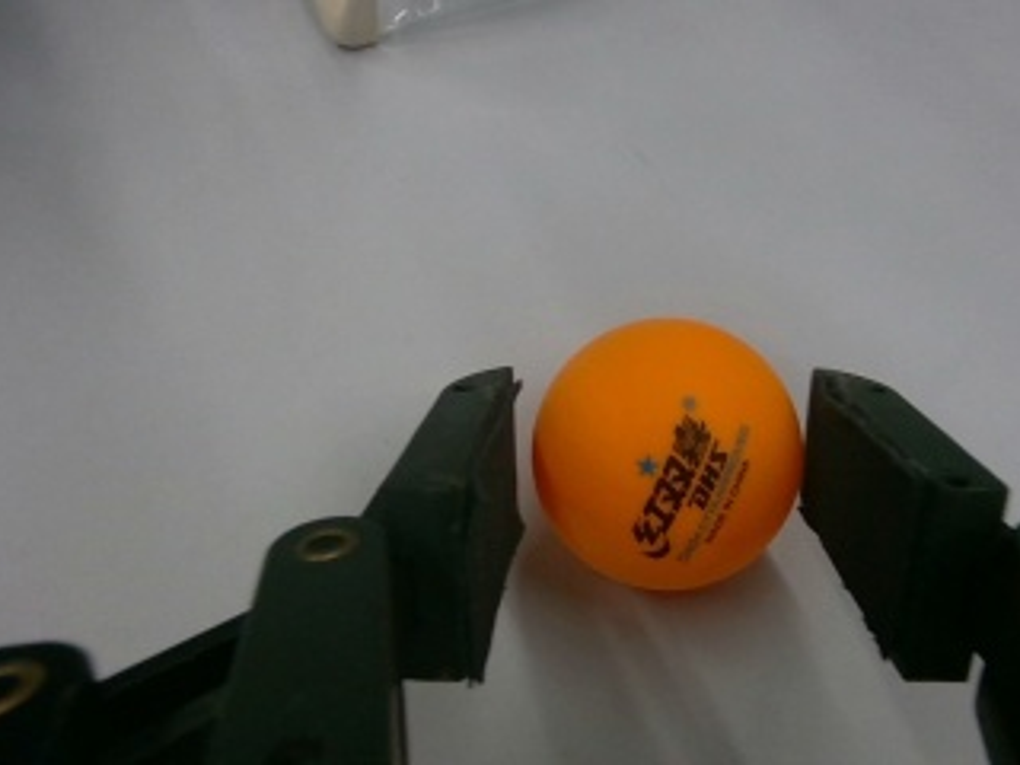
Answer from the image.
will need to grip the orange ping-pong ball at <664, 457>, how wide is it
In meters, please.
0.034 meters.
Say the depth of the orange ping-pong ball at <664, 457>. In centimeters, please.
8.1 centimeters.
